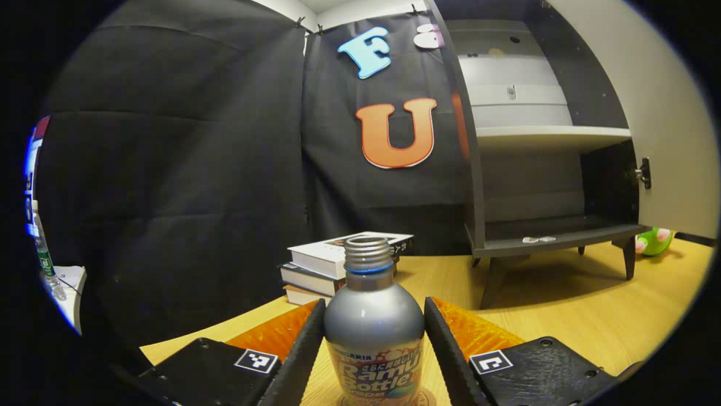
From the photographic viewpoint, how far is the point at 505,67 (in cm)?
49.3

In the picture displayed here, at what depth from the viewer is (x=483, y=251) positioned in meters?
0.317

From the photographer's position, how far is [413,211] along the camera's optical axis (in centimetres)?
80.3

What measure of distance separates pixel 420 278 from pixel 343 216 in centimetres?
45.2

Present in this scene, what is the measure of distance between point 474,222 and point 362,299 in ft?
0.935

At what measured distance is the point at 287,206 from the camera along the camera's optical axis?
2.951 feet

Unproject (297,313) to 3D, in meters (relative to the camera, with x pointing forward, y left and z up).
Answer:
(0.123, 0.039, -0.075)

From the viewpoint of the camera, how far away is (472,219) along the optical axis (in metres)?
0.348

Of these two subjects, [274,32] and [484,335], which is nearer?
[484,335]

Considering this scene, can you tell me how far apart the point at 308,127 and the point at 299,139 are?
81mm

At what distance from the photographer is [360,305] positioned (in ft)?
0.363

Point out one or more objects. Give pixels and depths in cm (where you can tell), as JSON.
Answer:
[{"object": "silver bottle", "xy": [374, 332], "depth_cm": 10.0}, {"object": "dark cabinet", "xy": [546, 130], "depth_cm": 25.9}, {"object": "table", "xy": [575, 314]}]

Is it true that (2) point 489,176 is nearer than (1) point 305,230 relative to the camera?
Yes

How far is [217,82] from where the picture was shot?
2.230ft

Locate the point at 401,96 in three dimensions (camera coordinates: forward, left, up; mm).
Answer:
(830, -153, 479)

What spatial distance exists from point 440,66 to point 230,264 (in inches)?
47.72

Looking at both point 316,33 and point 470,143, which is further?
point 316,33

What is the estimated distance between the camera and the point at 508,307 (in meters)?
0.322
